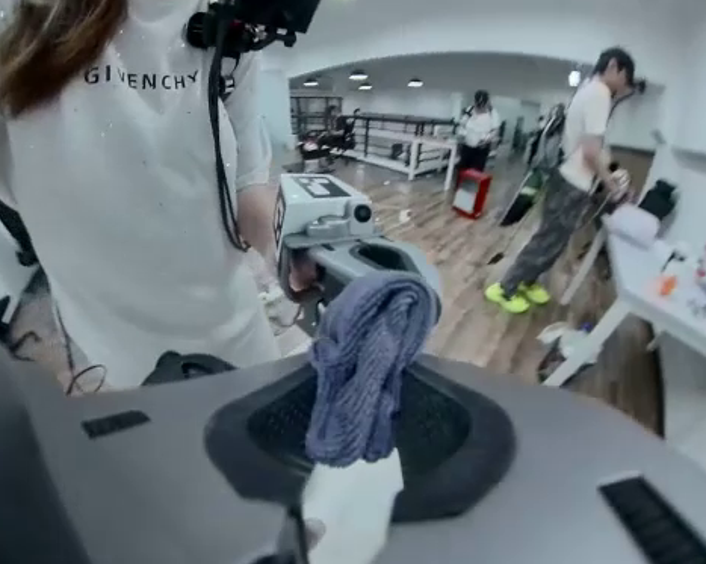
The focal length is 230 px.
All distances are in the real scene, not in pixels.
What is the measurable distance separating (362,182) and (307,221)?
3.593 m

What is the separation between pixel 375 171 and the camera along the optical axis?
3.902m

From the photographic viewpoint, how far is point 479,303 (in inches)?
65.29

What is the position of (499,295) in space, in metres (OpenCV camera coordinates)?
(1.169, 0.145, 1.666)

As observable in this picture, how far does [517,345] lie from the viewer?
1377 millimetres

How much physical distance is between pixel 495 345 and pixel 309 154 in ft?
11.256

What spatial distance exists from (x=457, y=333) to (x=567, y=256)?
1868 mm

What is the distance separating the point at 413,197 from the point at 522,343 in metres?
2.397

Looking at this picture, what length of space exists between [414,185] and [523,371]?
309.4 cm

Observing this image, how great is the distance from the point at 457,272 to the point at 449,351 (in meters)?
0.795

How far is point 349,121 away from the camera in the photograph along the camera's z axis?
396.0cm

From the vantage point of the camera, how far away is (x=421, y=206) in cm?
284.3

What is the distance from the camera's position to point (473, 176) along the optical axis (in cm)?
234.5

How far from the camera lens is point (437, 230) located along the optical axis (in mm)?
2414

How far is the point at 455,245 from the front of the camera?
7.211 feet

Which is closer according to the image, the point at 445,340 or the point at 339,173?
the point at 445,340

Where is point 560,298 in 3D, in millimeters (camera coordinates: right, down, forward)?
(1799, 225, 1609)

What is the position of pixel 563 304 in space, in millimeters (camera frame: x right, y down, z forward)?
(1785, 275, 1565)

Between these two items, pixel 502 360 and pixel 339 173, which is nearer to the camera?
pixel 502 360

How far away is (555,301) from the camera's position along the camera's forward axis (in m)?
1.598
